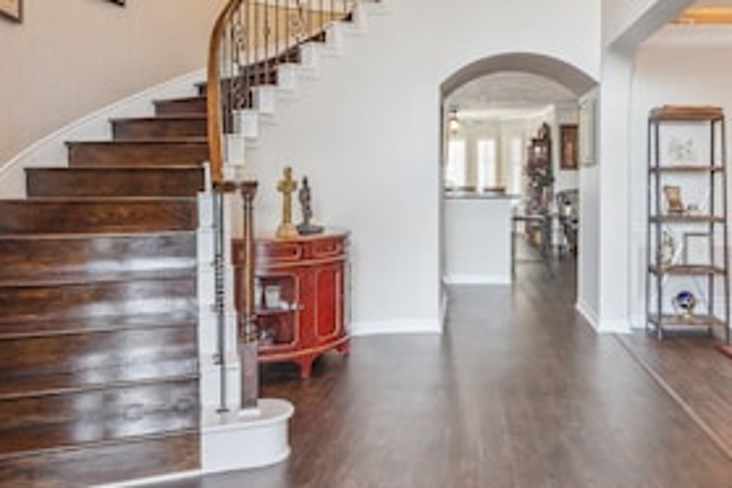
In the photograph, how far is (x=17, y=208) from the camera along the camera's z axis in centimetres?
415

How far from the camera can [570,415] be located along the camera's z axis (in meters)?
3.87

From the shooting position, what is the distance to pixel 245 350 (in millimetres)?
3460

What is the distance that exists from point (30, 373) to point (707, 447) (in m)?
3.07

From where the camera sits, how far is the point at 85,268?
3.68 metres

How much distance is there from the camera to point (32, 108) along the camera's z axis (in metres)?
4.65

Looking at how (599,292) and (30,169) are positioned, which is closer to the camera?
(30,169)

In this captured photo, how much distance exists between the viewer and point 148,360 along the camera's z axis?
349cm

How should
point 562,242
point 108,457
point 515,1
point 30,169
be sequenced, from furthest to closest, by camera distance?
point 562,242
point 515,1
point 30,169
point 108,457

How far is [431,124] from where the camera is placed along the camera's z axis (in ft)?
19.0

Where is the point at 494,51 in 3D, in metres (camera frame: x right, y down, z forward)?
(1.06, -1.58, 5.77)

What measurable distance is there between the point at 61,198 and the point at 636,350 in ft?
12.7

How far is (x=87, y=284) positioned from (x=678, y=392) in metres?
3.24

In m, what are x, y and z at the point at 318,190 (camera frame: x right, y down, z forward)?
(-0.35, -0.44, 5.82)

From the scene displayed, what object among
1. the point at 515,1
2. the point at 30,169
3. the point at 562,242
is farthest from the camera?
the point at 562,242

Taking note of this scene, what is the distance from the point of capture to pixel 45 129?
4803 millimetres

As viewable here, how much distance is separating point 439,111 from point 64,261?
3153 mm

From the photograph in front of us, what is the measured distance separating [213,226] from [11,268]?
984 millimetres

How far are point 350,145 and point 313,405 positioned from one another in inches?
90.8

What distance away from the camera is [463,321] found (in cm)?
642

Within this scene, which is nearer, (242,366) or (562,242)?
(242,366)

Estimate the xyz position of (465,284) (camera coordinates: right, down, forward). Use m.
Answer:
(1.22, 0.46, 8.70)

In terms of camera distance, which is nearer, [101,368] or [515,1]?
[101,368]
